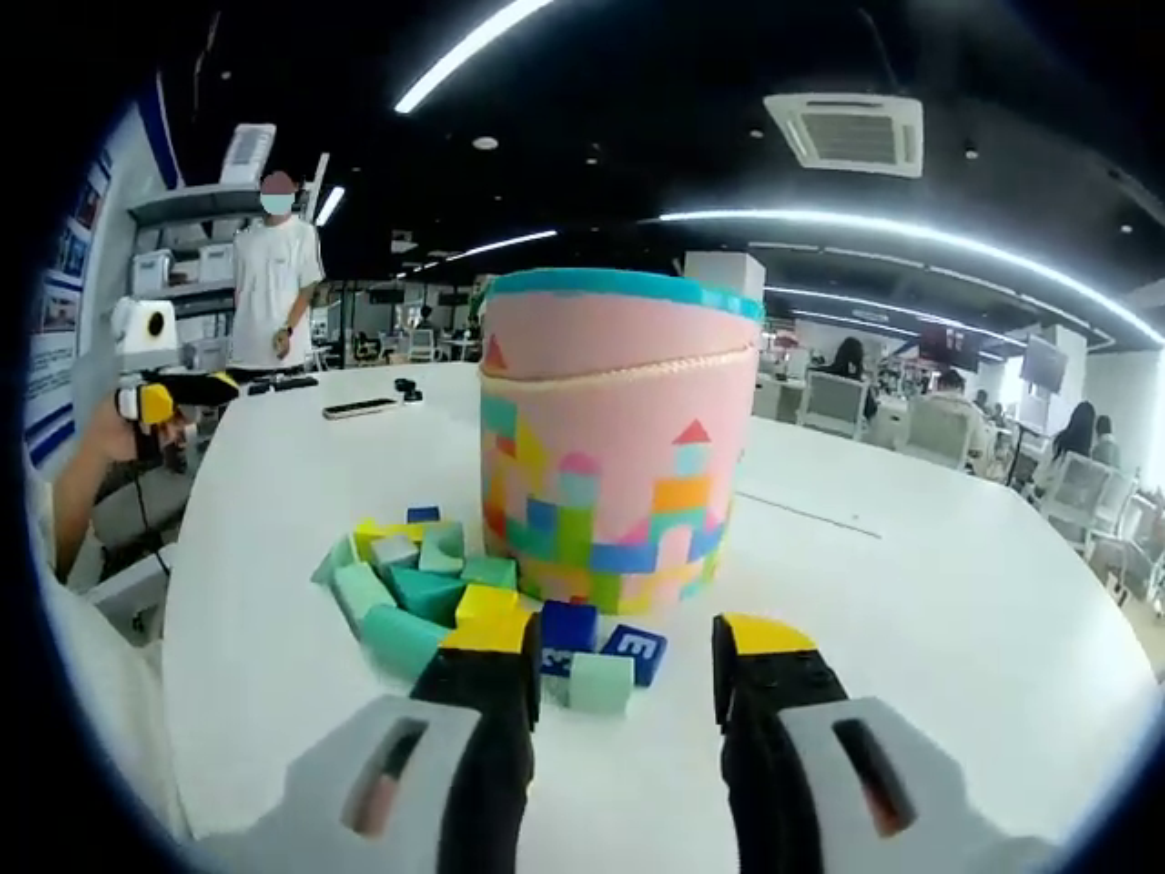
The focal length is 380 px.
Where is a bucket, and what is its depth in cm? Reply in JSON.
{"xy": [616, 372], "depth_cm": 18.3}
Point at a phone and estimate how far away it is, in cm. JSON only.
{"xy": [361, 408], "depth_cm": 65.3}
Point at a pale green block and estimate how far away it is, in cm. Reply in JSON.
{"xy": [601, 678], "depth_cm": 14.6}
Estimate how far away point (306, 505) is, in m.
0.291
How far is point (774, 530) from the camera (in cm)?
36.1
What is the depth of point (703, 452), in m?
0.208
